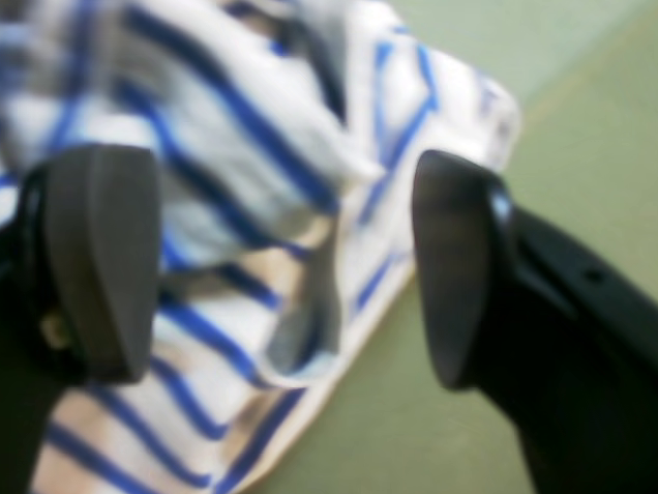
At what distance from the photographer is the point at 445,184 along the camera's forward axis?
9.6 cm

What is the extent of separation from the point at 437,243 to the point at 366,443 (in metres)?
0.138

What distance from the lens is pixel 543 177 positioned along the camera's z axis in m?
0.239

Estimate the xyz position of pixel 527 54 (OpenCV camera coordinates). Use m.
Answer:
(0.083, -0.082, 0.246)

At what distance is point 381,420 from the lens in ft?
0.712

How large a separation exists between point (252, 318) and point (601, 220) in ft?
0.499

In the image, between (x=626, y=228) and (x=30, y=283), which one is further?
(x=626, y=228)

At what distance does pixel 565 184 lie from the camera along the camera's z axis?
0.787 ft

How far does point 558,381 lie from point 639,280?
0.614 feet

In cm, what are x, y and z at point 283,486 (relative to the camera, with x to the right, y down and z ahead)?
(-1.7, 8.8, 21.0)

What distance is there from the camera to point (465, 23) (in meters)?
0.243

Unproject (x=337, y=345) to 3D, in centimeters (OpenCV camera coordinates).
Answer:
(0.2, 3.3, 19.1)

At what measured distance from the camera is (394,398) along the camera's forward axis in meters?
0.218

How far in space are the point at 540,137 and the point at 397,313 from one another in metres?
0.095

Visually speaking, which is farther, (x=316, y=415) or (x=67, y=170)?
(x=316, y=415)

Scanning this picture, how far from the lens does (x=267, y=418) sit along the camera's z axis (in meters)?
0.194

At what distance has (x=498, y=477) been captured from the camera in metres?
0.219

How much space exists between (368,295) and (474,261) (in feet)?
0.382

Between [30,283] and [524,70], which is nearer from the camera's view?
[30,283]

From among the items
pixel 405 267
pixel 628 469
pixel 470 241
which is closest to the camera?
pixel 628 469

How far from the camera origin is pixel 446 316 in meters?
0.096

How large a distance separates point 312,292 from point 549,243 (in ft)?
0.374

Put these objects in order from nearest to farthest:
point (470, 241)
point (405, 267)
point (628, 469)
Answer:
1. point (628, 469)
2. point (470, 241)
3. point (405, 267)
